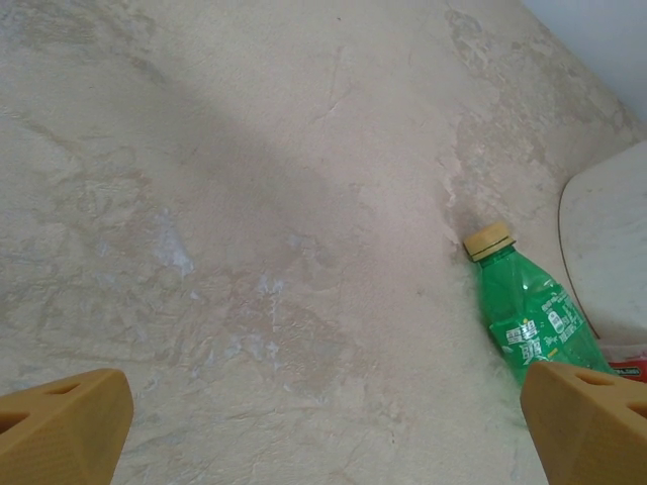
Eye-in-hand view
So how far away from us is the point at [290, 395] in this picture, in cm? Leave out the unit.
19.6
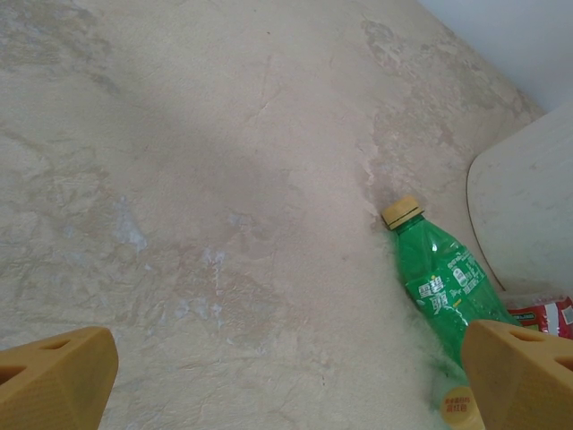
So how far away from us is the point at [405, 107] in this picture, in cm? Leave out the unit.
38.9
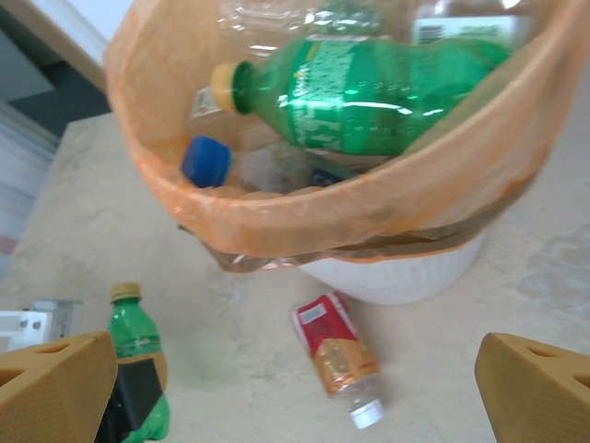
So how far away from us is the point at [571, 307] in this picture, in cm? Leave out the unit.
34.2
